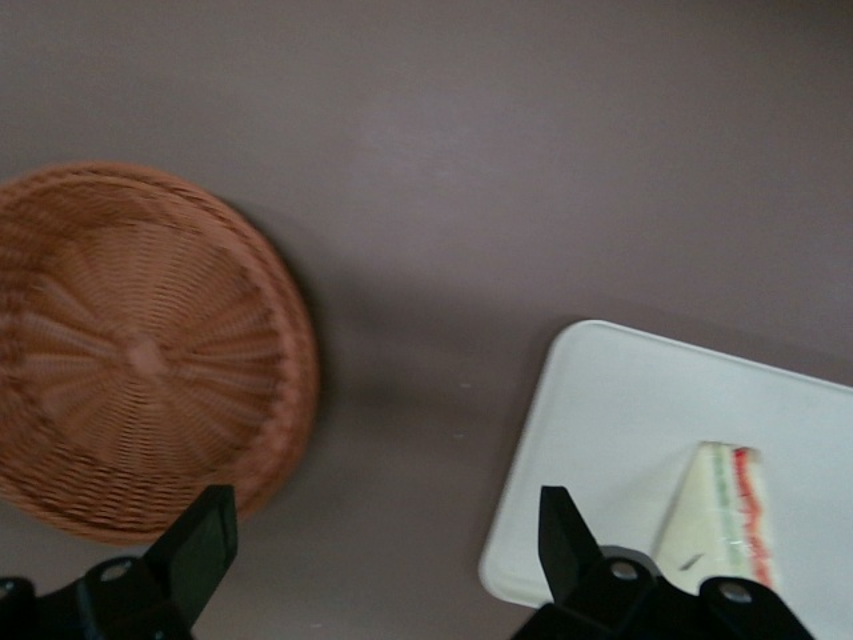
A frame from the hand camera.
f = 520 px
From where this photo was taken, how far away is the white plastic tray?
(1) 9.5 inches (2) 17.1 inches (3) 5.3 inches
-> (2)
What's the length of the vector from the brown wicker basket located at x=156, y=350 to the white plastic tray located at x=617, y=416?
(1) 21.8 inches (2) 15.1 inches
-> (2)
